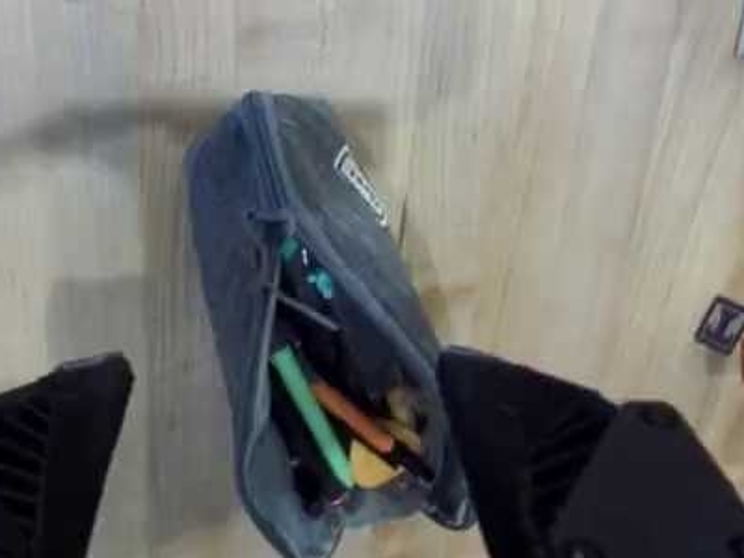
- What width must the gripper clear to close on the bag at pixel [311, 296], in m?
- 0.09 m
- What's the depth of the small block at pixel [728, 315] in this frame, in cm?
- 40 cm
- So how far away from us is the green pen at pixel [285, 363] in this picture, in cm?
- 32 cm
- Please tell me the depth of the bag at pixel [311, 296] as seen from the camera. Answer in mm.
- 280 mm
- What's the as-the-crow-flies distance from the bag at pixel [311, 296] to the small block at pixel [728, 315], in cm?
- 28 cm
